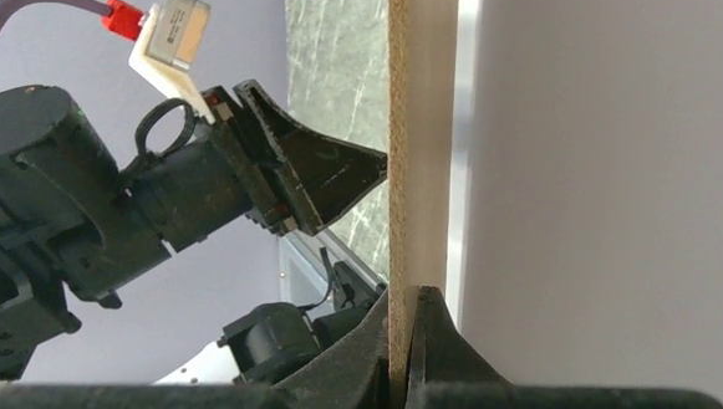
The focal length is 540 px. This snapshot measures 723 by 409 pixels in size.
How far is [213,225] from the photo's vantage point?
13.99 inches

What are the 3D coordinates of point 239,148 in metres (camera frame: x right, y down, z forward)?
(-0.073, -0.034, 0.343)

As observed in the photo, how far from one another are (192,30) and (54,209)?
0.122 meters

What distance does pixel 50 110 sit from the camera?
28.7cm

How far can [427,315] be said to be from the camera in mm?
113

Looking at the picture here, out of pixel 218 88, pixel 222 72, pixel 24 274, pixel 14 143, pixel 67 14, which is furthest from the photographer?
pixel 222 72

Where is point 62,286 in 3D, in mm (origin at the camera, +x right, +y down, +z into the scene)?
(-169, 48, 332)

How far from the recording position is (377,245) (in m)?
0.555

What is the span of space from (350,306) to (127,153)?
31.6 cm

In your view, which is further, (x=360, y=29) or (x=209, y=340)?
(x=209, y=340)

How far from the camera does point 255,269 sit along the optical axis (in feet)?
2.733

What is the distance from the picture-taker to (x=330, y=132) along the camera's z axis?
610mm

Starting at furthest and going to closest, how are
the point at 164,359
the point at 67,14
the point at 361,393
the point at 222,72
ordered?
the point at 164,359
the point at 222,72
the point at 67,14
the point at 361,393

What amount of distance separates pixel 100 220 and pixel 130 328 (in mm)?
528

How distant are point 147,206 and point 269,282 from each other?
53.4 cm

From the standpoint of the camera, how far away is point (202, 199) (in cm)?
34.4

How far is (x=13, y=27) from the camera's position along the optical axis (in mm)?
581

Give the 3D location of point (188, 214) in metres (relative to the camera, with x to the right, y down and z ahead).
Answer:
(-0.103, 0.007, 0.343)

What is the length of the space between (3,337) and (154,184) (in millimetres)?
113

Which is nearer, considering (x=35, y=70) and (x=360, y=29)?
(x=360, y=29)

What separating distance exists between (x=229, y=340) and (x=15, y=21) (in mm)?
378

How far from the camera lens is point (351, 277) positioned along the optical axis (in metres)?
0.608

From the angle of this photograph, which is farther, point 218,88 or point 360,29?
point 360,29
